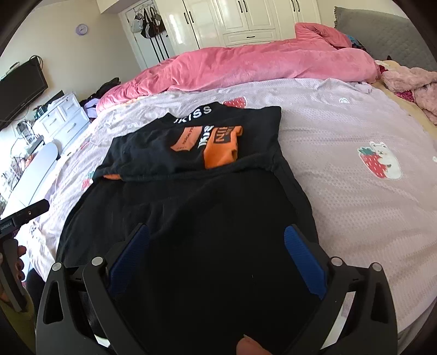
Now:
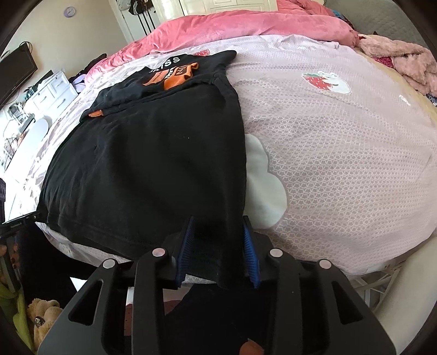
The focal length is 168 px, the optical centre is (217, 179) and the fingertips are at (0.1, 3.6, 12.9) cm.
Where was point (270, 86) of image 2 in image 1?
[338, 184]
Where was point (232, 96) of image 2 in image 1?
[303, 208]
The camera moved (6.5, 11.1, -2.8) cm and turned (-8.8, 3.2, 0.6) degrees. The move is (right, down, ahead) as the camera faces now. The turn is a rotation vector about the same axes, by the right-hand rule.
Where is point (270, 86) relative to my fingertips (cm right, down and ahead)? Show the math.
Same point in image 1: (338, 184)
Lens distortion: too large to triangulate
Depth by eye ≈ 20.7 cm
Right of the camera ≈ 7.8 cm
Down from the camera ≈ -13.4 cm
Offset = (right, down, depth) - fingertips = (7.8, -13.4, 20.7) - (0.1, 3.6, 12.9) = (7.7, -17.0, 7.8) cm
Between the fingers? no
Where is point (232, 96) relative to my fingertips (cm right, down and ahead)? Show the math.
Same point in image 1: (303, 208)
Lens distortion: too large to triangulate
Depth by eye ≈ 19.5 cm
Right of the camera ≈ 1.9 cm
Down from the camera ≈ -10.5 cm
Offset = (right, down, depth) - fingertips = (1.9, -10.5, 19.5) - (0.1, 3.6, 12.9) = (1.8, -14.1, 6.6) cm
Between the fingers? no
